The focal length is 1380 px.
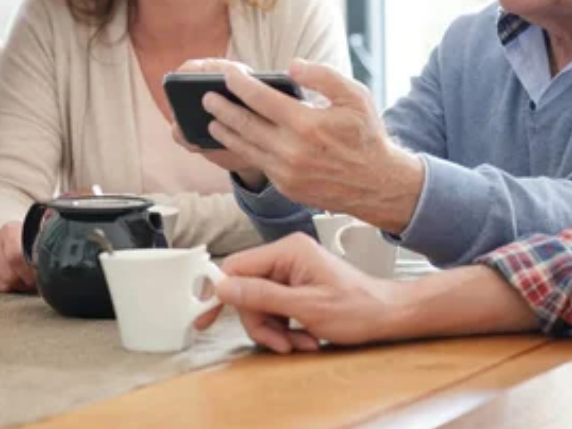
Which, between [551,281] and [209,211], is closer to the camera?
[551,281]

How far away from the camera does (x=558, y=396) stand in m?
1.16

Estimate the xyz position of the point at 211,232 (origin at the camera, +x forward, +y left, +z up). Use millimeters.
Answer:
(1860, 100, -24)

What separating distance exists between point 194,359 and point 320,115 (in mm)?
289

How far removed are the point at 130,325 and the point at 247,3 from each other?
1055 millimetres

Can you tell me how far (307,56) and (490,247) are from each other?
2.61ft

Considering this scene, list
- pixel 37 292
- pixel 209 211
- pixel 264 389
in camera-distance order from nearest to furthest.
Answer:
pixel 264 389 → pixel 37 292 → pixel 209 211

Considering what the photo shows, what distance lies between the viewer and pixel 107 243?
133cm

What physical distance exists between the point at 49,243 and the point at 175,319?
9.0 inches

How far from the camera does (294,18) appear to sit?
7.05 ft

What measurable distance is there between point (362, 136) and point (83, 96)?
0.90 metres

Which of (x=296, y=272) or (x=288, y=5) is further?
(x=288, y=5)

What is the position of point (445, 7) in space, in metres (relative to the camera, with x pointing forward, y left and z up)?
(4.33, -0.50, 0.65)

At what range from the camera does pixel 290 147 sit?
1.35 m

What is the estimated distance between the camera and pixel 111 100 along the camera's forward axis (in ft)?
7.01

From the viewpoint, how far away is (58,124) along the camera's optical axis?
2131 mm

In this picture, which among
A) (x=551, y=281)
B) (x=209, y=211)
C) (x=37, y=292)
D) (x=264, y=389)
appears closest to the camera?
(x=264, y=389)

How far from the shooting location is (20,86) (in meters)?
2.10

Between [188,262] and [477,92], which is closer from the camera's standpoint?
[188,262]

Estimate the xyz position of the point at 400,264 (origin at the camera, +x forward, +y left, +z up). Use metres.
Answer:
(1.74, -0.14, -0.06)

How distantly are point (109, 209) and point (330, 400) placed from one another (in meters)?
0.42

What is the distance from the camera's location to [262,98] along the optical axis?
134 centimetres

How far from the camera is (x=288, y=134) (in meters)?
1.35
